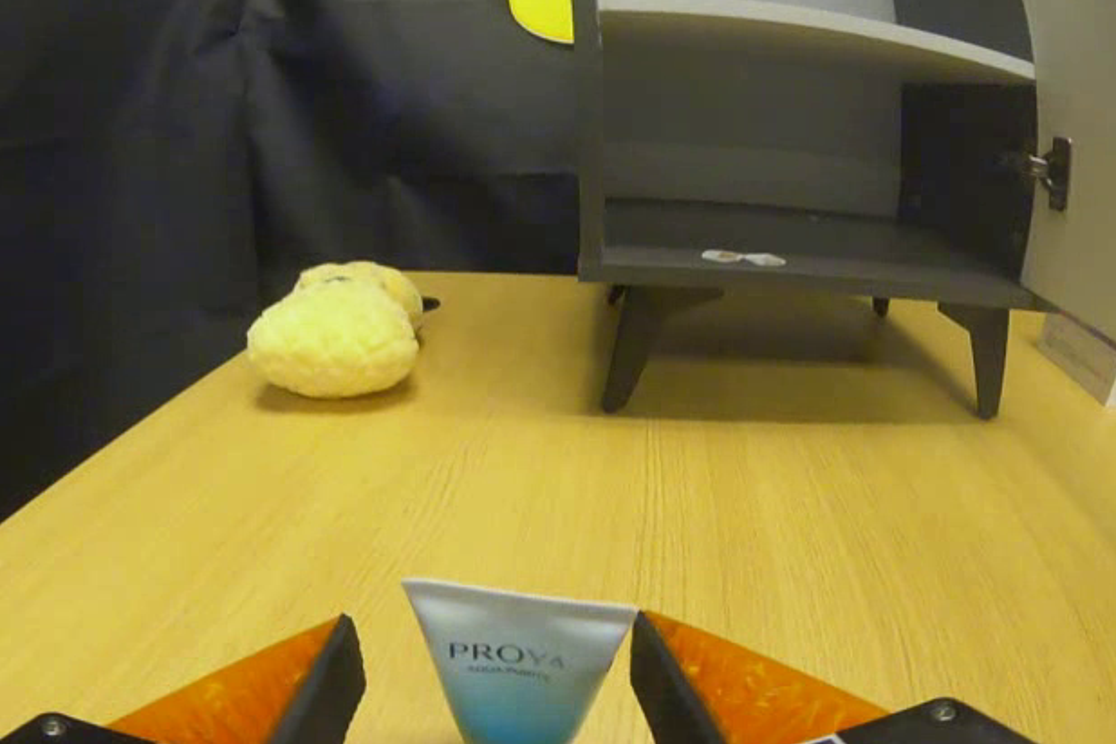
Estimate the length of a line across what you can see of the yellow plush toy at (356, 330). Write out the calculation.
Real span ≈ 12.7 cm
Edge pixels: (250, 330), (416, 330)
Span in the image = 416 - 250 = 166 px
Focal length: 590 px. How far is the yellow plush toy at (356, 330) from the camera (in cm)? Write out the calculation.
Depth = focal length * real span / span in the image = 590 * 12.7 / 166 = 45.1 cm
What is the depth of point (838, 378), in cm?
45.2
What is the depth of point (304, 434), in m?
0.40
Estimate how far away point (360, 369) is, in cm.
42.3
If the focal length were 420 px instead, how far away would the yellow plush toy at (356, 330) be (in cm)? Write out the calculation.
Depth = focal length * real span / span in the image = 420 * 12.7 / 166 = 32.1 cm
